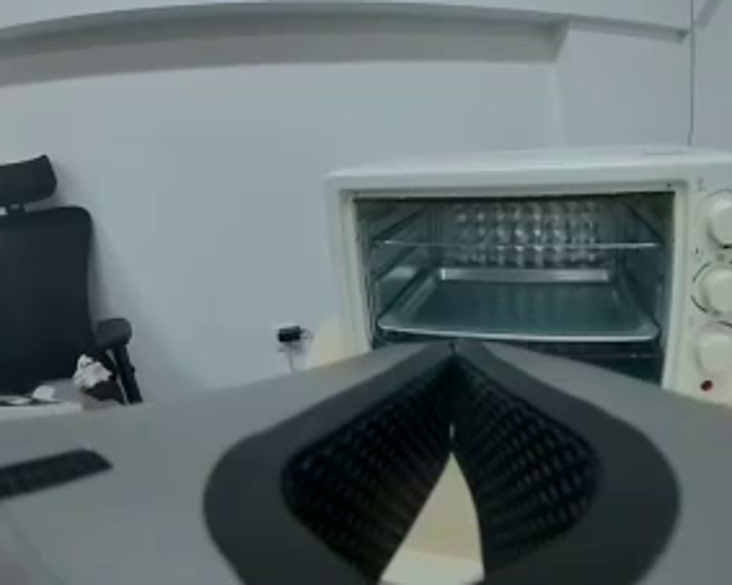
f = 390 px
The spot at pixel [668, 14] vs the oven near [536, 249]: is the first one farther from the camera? yes
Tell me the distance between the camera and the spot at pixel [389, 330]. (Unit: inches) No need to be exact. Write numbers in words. nineteen inches
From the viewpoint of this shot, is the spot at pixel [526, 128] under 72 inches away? yes
